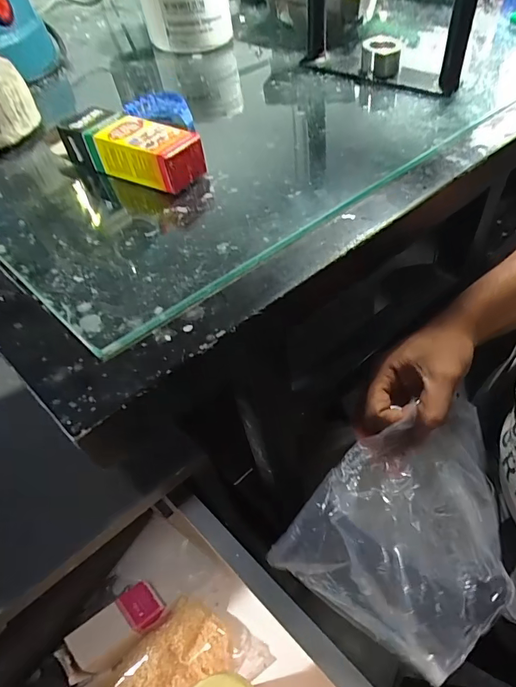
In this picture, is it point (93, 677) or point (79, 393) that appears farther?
point (93, 677)

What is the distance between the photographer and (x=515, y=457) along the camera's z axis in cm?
28.1

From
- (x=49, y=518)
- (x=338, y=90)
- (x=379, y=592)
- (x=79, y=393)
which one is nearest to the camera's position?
(x=79, y=393)

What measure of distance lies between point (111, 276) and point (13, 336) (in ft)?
0.21

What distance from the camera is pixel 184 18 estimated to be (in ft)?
1.68

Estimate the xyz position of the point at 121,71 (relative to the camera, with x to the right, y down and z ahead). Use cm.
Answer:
(-13.3, -27.2, 54.1)

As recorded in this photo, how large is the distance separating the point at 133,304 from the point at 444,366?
0.701 feet

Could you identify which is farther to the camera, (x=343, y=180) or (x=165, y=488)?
(x=165, y=488)

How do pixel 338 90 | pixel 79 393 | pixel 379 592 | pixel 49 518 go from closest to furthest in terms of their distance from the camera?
1. pixel 79 393
2. pixel 379 592
3. pixel 49 518
4. pixel 338 90

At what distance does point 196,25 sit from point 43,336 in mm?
412

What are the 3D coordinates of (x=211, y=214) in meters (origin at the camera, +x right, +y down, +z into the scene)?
(-0.026, -0.080, 0.312)

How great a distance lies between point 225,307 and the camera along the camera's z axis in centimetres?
24.7

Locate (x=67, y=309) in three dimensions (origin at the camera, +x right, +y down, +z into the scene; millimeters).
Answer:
(-103, -12, 257)

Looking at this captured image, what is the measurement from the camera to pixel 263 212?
11.94 inches

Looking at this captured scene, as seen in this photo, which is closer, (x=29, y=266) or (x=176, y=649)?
(x=29, y=266)

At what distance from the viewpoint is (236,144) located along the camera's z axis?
0.62 metres

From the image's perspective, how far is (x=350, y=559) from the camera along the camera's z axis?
268mm

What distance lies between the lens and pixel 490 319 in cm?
31.9

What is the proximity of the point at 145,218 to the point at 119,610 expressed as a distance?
0.38m

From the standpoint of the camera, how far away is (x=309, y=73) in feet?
1.50

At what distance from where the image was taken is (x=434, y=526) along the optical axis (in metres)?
0.26

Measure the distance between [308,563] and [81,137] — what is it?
35.3 cm

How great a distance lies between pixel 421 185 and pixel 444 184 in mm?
18
